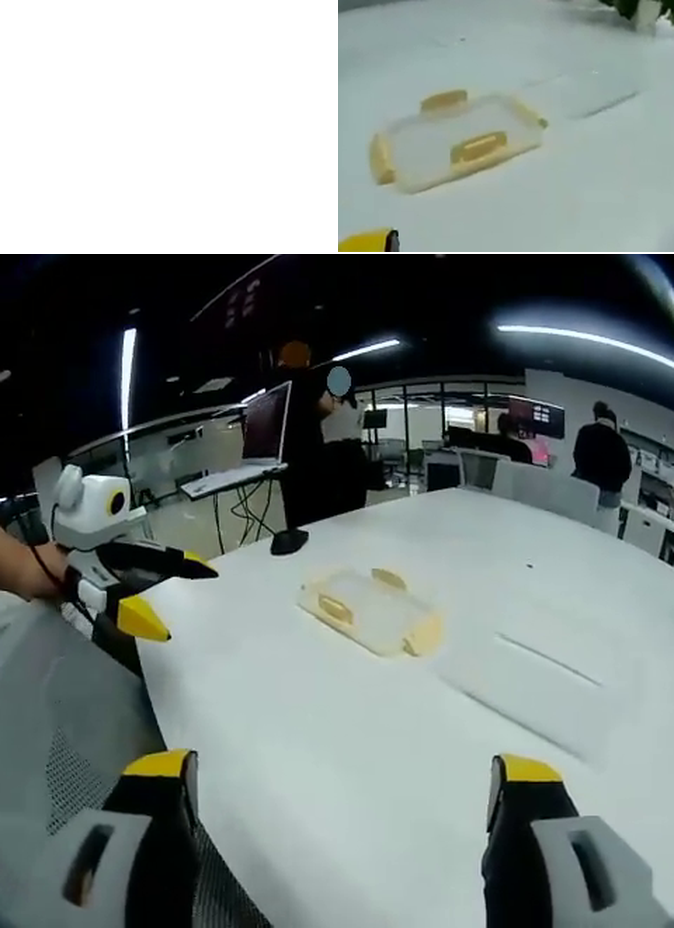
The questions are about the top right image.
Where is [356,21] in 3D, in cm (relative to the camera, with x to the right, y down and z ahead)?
(-49.8, -32.5, 75.0)

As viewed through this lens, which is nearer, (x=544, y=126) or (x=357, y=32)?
(x=544, y=126)

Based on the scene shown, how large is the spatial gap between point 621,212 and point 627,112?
18.6 centimetres

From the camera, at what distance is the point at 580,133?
0.327 m

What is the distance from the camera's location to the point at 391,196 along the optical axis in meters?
0.238

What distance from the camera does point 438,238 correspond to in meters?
0.207

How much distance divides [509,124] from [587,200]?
5.28 inches

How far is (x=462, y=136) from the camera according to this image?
1.023 ft

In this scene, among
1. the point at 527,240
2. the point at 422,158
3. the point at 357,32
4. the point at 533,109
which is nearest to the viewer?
the point at 527,240

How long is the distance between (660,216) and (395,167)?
26.6 centimetres

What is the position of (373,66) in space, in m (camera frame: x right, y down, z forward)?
(-0.252, -0.106, 0.463)

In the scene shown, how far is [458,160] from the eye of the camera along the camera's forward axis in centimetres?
25.5

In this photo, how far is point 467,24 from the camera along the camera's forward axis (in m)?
0.685

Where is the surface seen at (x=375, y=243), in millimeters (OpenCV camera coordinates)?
(-49, 44, 87)

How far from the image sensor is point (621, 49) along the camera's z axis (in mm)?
592

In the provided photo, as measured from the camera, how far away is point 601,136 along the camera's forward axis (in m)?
0.321

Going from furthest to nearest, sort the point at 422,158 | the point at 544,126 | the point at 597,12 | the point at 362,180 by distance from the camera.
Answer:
the point at 597,12 → the point at 544,126 → the point at 422,158 → the point at 362,180

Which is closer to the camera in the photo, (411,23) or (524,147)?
(524,147)

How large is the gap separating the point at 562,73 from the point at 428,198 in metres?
0.319

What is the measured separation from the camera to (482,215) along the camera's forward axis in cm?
22.8

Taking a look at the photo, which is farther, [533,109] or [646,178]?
[533,109]

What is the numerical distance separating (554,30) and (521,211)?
56.3 centimetres

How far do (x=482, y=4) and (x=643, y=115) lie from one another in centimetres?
75.1
